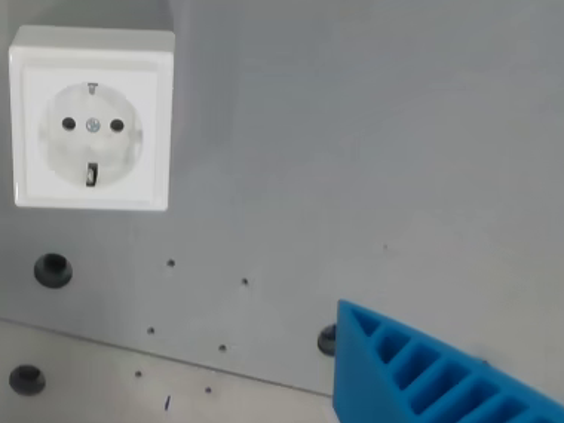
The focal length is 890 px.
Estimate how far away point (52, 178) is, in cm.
35.2
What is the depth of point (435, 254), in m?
0.415
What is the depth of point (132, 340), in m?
0.436
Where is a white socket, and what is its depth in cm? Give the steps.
Pixel: (92, 89)
Endpoints: (86, 208), (92, 29)
Size in the image = √((92 - 86)² + (208 - 29)²) = 179 px
Physical size ≈ 7.1 cm
Distance from the camera = focal length × physical size / size in the image = 890 × 7.1 / 179 = 35.3 cm
